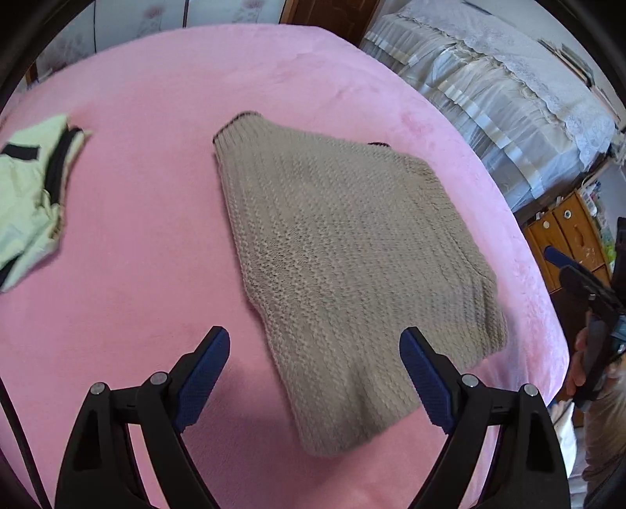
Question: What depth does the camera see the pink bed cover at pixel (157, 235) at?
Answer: 23.3 centimetres

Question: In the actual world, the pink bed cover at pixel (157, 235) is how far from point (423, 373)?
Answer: 27.8 centimetres

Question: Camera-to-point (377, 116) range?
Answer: 41.8 centimetres

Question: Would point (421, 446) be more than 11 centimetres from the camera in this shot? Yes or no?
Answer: yes

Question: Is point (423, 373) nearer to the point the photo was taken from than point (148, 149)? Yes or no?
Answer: yes

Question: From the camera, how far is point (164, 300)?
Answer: 20.7 centimetres

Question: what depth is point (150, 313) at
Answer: 19.9 centimetres

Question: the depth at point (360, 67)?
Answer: 56.3 centimetres

